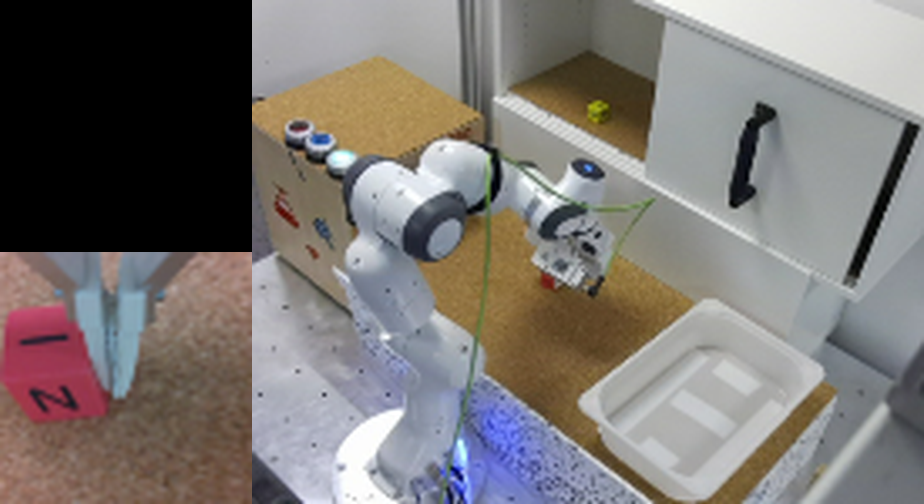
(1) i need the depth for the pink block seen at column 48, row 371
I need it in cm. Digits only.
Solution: 23.0
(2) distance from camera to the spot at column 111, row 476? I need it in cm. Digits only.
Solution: 17.9
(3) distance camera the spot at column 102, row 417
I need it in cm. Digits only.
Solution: 19.2
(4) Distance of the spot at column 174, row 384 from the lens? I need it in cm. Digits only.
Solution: 19.7
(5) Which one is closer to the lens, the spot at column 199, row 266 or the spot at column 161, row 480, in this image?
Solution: spot at column 161, row 480
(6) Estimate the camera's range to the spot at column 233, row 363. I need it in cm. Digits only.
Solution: 19.8
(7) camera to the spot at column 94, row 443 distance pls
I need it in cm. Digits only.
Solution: 18.7
